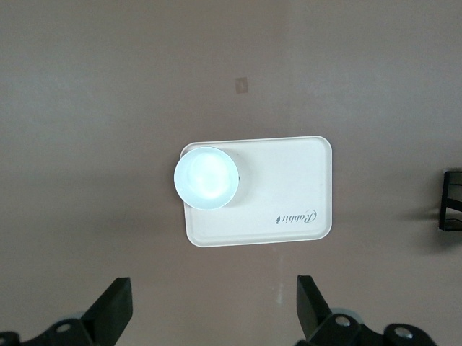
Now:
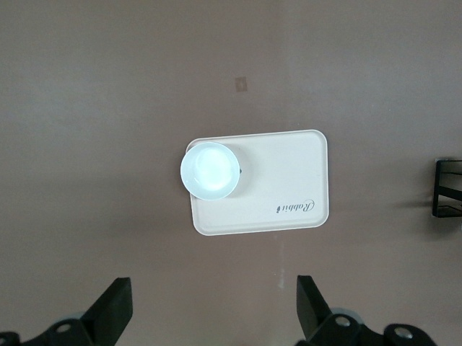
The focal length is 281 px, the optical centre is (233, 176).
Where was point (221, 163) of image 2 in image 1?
[219, 170]
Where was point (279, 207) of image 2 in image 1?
[278, 218]
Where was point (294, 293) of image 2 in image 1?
[292, 308]
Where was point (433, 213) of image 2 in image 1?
[440, 226]
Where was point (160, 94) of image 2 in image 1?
[154, 93]
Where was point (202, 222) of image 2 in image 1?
[196, 232]
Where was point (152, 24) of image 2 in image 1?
[146, 17]
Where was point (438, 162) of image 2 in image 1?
[446, 173]
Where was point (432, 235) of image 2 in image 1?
[438, 249]
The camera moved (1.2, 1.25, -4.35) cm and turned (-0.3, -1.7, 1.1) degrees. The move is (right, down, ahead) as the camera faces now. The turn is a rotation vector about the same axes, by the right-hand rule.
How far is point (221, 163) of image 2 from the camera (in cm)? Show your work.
Match in image 1: (219, 170)
Lens distortion: small
Corrected for the turn = (219, 170) rotated by (0.3, 1.7, -1.1) degrees = (227, 169)
Disparity in x = 227 - 221 = 6 px, too small to triangulate
Depth ≈ 59.3 cm
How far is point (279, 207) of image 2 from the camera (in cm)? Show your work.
Match in image 1: (278, 218)
Lens distortion: small
Corrected for the turn = (278, 218) rotated by (0.3, 1.7, -1.1) degrees = (287, 216)
Disparity in y = 216 - 207 = 9 px, too small to triangulate
Depth ≈ 63.0 cm
